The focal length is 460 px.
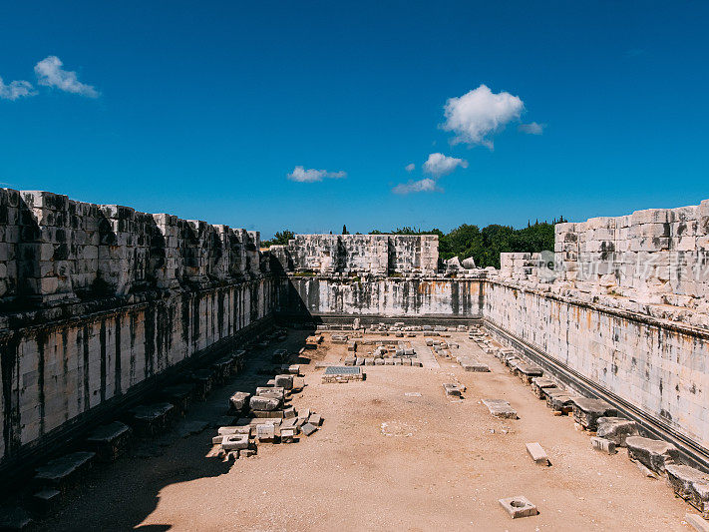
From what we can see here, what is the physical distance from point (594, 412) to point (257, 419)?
7076mm

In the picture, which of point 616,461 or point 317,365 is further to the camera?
point 317,365

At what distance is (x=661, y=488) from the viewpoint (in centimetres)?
694

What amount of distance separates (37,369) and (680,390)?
34.0ft

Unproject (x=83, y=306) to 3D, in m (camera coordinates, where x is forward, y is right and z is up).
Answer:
(7.88, -4.66, -0.71)

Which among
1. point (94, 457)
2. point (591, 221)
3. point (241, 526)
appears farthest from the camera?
point (591, 221)

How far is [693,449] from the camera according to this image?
7.24 meters

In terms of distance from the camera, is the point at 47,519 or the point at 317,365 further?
the point at 317,365

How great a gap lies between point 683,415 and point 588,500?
244 cm

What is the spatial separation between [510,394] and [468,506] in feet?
19.3

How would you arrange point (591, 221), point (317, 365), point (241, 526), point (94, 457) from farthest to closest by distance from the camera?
point (317, 365), point (591, 221), point (94, 457), point (241, 526)

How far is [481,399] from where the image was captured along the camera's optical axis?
11444 millimetres

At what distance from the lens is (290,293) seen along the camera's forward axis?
22.1 meters

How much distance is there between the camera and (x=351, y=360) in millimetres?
15141

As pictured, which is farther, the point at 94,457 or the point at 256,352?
the point at 256,352

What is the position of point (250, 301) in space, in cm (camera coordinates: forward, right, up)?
(1810, -411, -143)

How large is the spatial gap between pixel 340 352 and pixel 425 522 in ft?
35.9

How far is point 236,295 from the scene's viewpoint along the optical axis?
16324mm

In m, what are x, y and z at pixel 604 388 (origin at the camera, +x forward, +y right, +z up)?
(10.06, 5.56, -2.73)

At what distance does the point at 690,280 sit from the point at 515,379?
20.3 feet

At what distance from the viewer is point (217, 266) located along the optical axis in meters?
14.7

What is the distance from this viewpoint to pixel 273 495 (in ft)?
22.3

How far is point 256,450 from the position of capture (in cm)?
837
